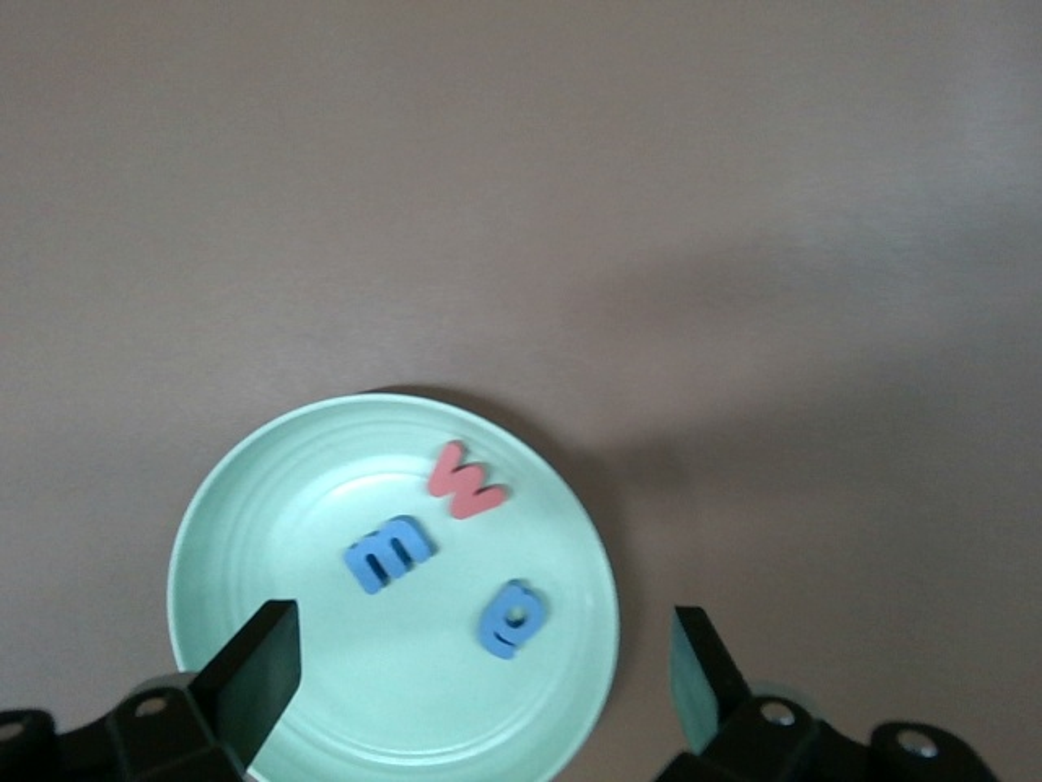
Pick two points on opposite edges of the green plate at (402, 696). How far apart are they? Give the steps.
Real size ≈ 19.8 cm
Opposite edges: (168, 588), (612, 588)
Size in pixels = 612 - 168 = 444 px
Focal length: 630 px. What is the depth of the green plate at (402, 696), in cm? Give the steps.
Distance from the camera = focal length · real size / size in pixels = 630 · 19.8 / 444 = 28.1 cm
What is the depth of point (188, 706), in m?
0.104
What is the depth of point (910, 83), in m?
0.260
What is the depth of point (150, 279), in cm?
29.5
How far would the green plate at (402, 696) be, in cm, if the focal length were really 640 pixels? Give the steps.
Distance from the camera = focal length · real size / size in pixels = 640 · 19.8 / 444 = 28.5 cm
